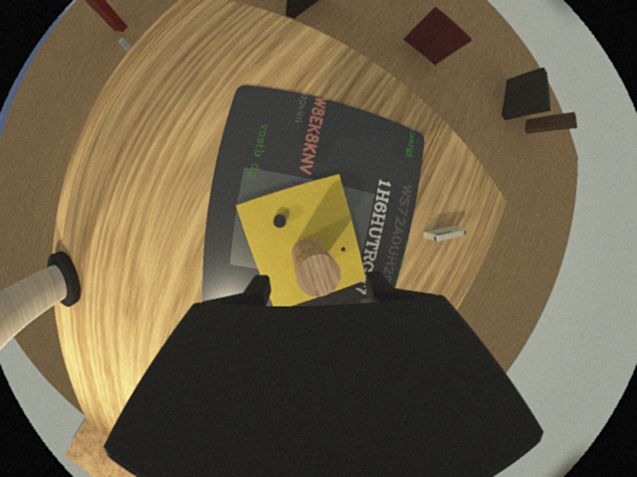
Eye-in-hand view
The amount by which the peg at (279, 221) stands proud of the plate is 0.8 cm.
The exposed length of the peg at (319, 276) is 6.4 cm.
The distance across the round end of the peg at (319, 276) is 3.3 cm.
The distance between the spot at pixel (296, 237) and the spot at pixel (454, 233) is 19.3 cm.
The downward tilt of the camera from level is 75°.
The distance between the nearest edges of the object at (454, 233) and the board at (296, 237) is 9.4 cm.
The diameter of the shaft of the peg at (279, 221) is 1.3 cm.
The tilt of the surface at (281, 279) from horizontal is 0°.
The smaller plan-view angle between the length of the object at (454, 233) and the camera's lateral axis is 7°.
